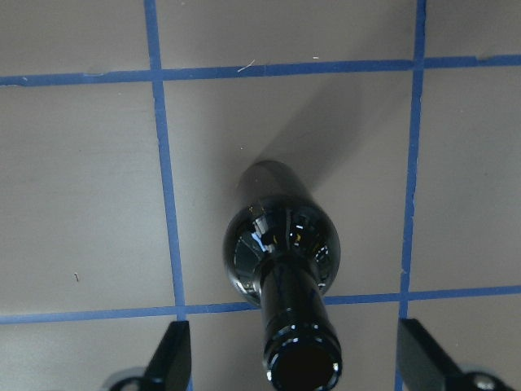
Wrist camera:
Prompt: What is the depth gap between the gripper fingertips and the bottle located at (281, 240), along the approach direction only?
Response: 0.05 metres

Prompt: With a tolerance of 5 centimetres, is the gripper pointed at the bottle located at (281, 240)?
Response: Yep

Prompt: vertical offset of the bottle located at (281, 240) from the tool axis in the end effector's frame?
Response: Up: 0.03 metres

